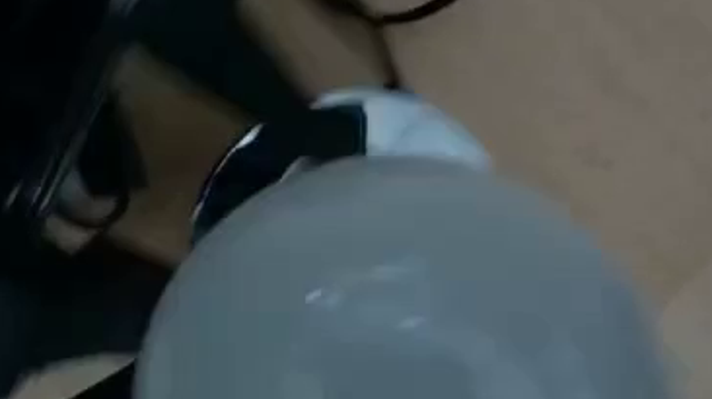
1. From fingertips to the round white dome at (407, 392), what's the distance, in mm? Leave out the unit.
43
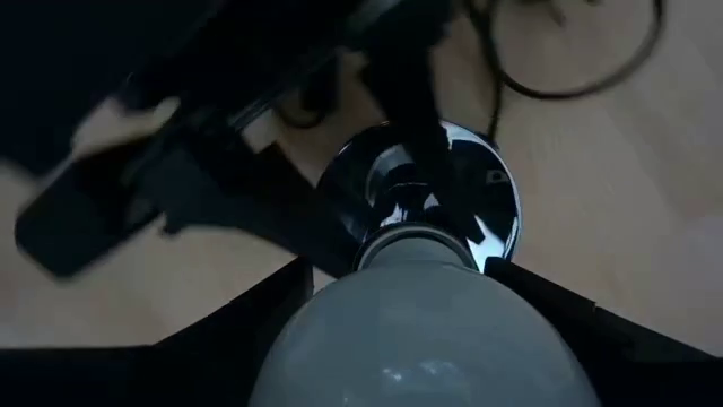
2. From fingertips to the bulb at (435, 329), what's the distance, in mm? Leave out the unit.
56
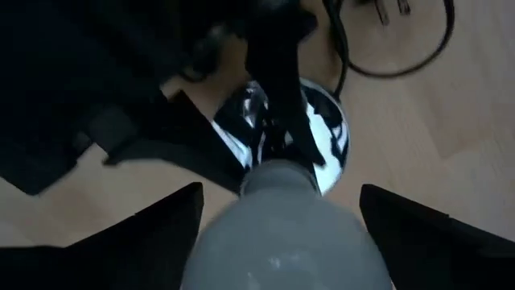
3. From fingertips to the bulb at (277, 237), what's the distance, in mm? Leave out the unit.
40
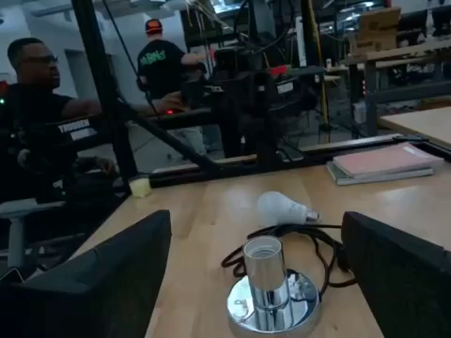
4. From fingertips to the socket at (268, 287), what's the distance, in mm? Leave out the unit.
201
